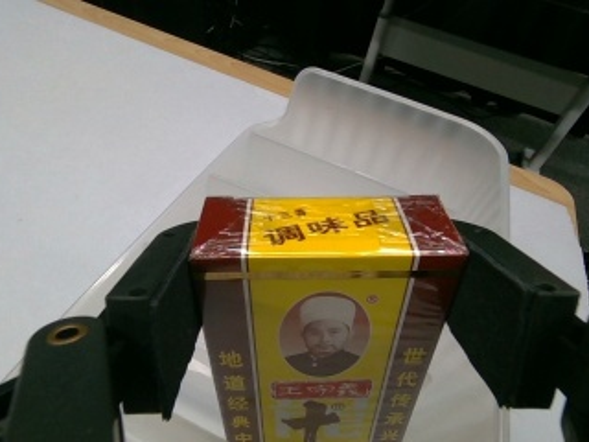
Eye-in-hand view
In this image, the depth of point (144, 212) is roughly 0.260 m.
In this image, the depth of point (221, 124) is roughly 0.343 m.
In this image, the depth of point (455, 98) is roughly 1.921 m.
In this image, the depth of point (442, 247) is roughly 0.081 m.
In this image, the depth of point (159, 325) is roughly 0.065 m.
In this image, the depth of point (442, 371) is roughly 0.156 m.
